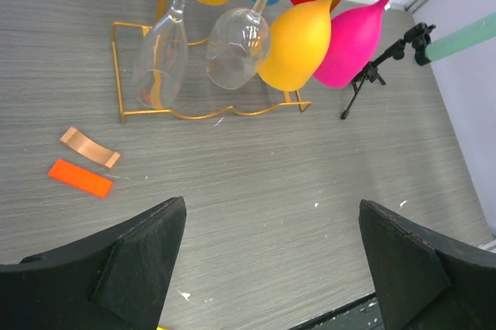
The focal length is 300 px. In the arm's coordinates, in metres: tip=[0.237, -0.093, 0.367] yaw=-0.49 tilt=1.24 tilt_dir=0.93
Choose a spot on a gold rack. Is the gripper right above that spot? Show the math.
Gold rack: at (291, 102)
Where the gripper would land: (178, 248)
Gap right in the image ≈ 0.174 m
Gap up in the image ≈ 0.272 m
Image right, in the arm's axes = (cos(yaw), sin(yaw)) = (cos(-0.49), sin(-0.49)) = (0.882, -0.471)
Image up, in the arm's axes = (-sin(yaw), cos(yaw)) = (0.471, 0.882)
Move = gap right * image right + gap up * image up = 0.174 * (0.882, -0.471) + 0.272 * (0.471, 0.882) = (0.282, 0.158) m
Target = tip + move = (0.237, -0.093) + (0.282, 0.158) = (0.519, 0.065) m
Length of the move = sqrt(0.282^2 + 0.158^2) = 0.323 m
Lined up (within 0.02 m)? 0.323 >= 0.02, so no
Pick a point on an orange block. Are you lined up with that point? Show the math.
Orange block: at (66, 172)
Where the gripper would land: (178, 248)
Gap right in the image ≈ -0.164 m
Gap up in the image ≈ 0.096 m
Image right, in the arm's axes = (cos(yaw), sin(yaw)) = (cos(-0.49), sin(-0.49)) = (0.882, -0.471)
Image up, in the arm's axes = (-sin(yaw), cos(yaw)) = (0.471, 0.882)
Move = gap right * image right + gap up * image up = -0.164 * (0.882, -0.471) + 0.096 * (0.471, 0.882) = (-0.099, 0.162) m
Target = tip + move = (0.237, -0.093) + (-0.099, 0.162) = (0.138, 0.069) m
Length of the move = sqrt((-0.099)^2 + 0.162^2) = 0.190 m
Lined up (within 0.02 m)? 0.190 >= 0.02, so no
